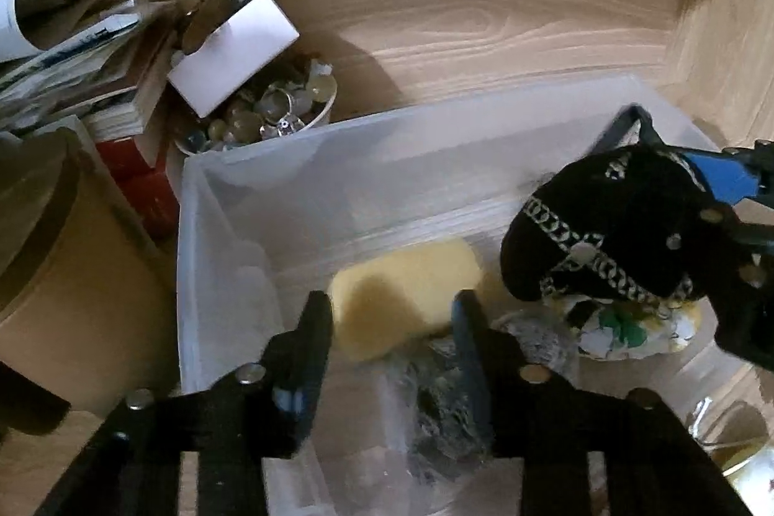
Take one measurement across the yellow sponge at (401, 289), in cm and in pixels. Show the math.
Actual span ≈ 3.5 cm
Opposite edges: (385, 254), (422, 336)
Span in pixels = √((422 - 385)² + (336 - 254)²) = 90 px
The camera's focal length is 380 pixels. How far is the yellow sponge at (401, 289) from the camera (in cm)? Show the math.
Depth = focal length × actual span / span in pixels = 380 × 3.5 / 90 = 14.8 cm
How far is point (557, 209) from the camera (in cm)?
13.0
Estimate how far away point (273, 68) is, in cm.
20.6
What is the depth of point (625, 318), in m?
0.145
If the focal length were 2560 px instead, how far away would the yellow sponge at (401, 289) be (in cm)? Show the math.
Depth = focal length × actual span / span in pixels = 2560 × 3.5 / 90 = 99.6 cm
